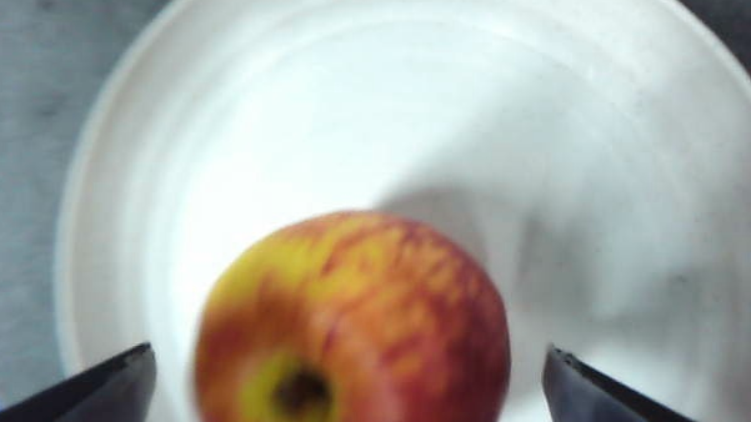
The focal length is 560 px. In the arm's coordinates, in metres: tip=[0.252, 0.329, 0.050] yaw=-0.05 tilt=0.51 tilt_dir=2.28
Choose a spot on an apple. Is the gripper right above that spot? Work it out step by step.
Apple: pixel (353, 366)
Going straight down, the gripper lands at: (361, 359)
Error right in the picture ≈ 0.008 m
Error up in the picture ≈ 0.004 m
Picture right, in the arm's axes = (cos(yaw), sin(yaw)) = (cos(-0.05), sin(-0.05)) = (0.999, -0.050)
Picture up, in the arm's axes = (-sin(yaw), cos(yaw)) = (0.050, 0.999)
Move = error right · picture right + error up · picture up = 0.008 · (0.999, -0.050) + 0.004 · (0.050, 0.999) = (0.008, 0.004) m
Target = tip + move = (0.252, 0.329) + (0.008, 0.004) = (0.260, 0.333) m
Length of the move = √(0.008² + 0.004²) = 0.009 m
Lined up (within 0.02 m)? 0.009 < 0.02, so yes
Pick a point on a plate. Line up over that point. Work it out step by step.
Plate: pixel (329, 103)
Going straight down, the gripper lands at: (361, 359)
Error right in the picture ≈ -0.023 m
Error up in the picture ≈ 0.070 m
Picture right, in the arm's axes = (cos(yaw), sin(yaw)) = (cos(-0.05), sin(-0.05)) = (0.999, -0.050)
Picture up, in the arm's axes = (-sin(yaw), cos(yaw)) = (0.050, 0.999)
Move = error right · picture right + error up · picture up = -0.023 · (0.999, -0.050) + 0.070 · (0.050, 0.999) = (-0.019, 0.071) m
Target = tip + move = (0.252, 0.329) + (-0.019, 0.071) = (0.233, 0.400) m
Length of the move = √((-0.019)² + 0.071²) = 0.073 m
Lined up before moving (within 0.02 m)? 0.073 ≥ 0.02, so no
